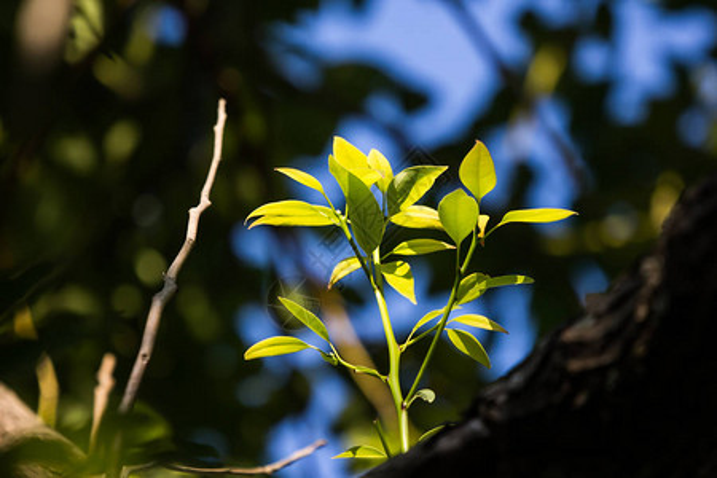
[request] Q: distance between the plant stem at <391, 354> and the yellow-green leaf at <292, 214>?
A. 0.109 metres
B. 0.061 metres
[reply] A
[request] 1.5 metres — is the spot at <423, 172> closer than that to the camera?
A. No
B. Yes
[reply] B
[request] What distance is there between the bare twig at <174, 271> and the young plant sprout at <391, 265>?
A. 0.136 metres
B. 0.260 metres
[reply] A
